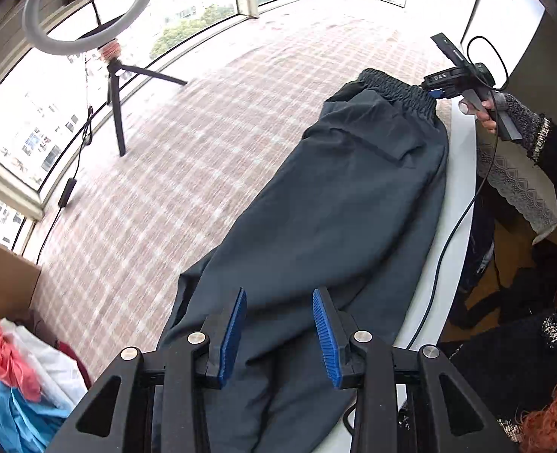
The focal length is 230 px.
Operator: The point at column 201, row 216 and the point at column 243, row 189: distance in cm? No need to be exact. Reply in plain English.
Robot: The distance is about 7 centimetres.
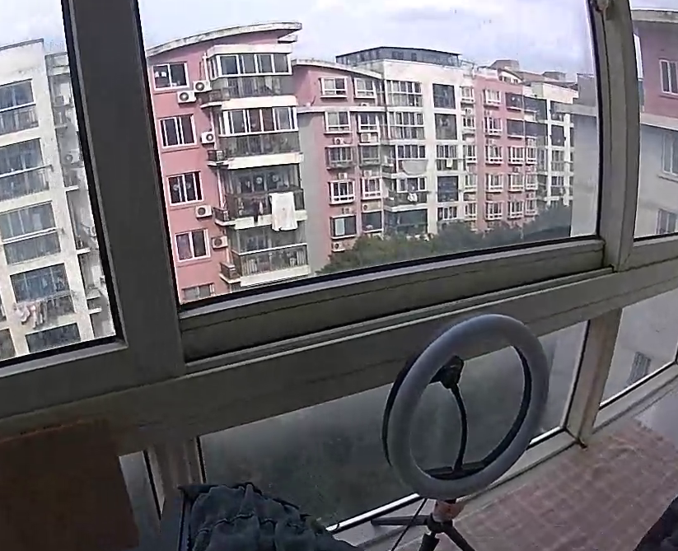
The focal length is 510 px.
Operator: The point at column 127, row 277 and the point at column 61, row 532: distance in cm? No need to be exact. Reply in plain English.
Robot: The distance is about 29 centimetres.
